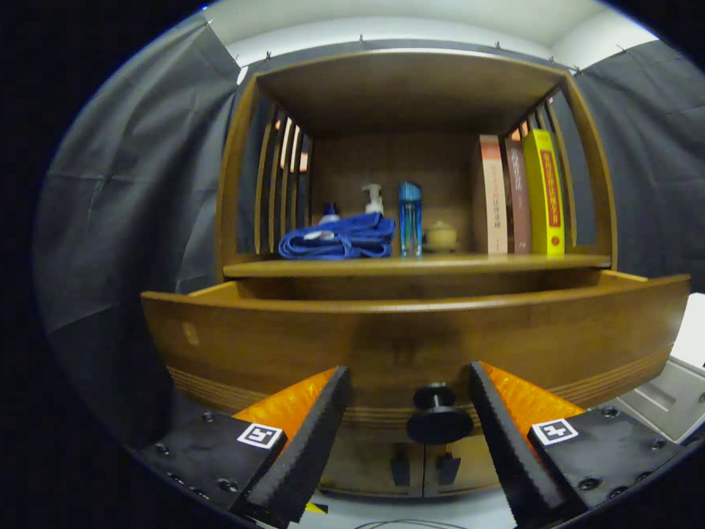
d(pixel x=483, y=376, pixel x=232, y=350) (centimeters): 19.1
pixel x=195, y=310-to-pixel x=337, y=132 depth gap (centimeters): 44.1
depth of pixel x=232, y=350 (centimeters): 19.4
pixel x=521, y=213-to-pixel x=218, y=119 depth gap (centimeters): 58.6
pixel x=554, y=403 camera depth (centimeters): 7.2
